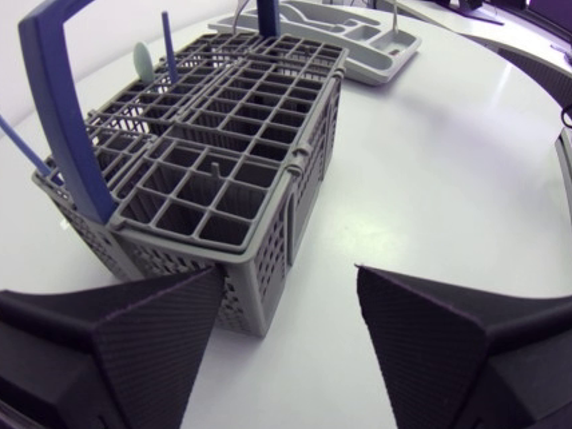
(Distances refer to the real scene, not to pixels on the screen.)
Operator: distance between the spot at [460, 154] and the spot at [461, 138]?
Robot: Around 4.0 cm.
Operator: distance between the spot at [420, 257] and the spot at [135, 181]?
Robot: Around 22.1 cm.
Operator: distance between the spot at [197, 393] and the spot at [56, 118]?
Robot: Around 18.1 cm.
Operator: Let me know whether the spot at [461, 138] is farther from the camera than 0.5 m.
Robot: No.
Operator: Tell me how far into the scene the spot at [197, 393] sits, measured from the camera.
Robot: Around 17.3 cm.
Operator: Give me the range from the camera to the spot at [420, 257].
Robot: Around 23.9 cm.
